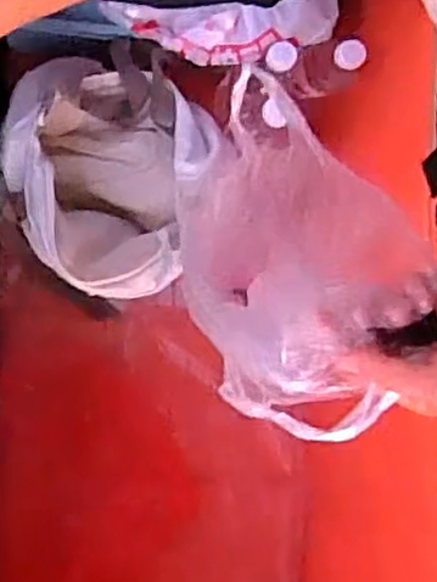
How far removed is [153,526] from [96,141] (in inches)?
18.99

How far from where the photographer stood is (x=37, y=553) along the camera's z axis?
103.4 centimetres

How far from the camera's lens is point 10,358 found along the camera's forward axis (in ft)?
3.73

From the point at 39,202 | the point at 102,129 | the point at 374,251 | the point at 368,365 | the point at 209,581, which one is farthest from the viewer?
the point at 209,581

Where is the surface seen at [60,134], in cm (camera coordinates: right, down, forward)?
(-18.2, -18.0, 87.3)

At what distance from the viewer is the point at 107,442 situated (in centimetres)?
107.3

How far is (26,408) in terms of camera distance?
1.11 metres

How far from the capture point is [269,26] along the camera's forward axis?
2.782ft

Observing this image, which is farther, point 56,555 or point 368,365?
point 56,555

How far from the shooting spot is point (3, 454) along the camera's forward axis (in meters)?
1.10

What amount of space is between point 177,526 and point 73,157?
0.48m

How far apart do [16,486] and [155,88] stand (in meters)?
0.57

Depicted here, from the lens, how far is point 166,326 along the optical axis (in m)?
1.05

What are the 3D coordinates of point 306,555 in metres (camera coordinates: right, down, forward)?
(0.098, 0.308, 1.029)

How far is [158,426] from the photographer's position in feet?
3.56

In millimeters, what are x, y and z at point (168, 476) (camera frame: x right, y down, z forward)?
(-69, 232, 1061)

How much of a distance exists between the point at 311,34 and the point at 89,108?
0.27m

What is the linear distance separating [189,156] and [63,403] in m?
0.44

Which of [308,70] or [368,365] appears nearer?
[368,365]

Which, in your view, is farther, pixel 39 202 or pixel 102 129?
pixel 102 129

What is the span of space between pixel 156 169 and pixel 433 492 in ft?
1.74

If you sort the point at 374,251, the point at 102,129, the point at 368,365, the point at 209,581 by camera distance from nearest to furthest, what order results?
the point at 368,365
the point at 374,251
the point at 102,129
the point at 209,581

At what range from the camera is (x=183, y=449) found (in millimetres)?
1079
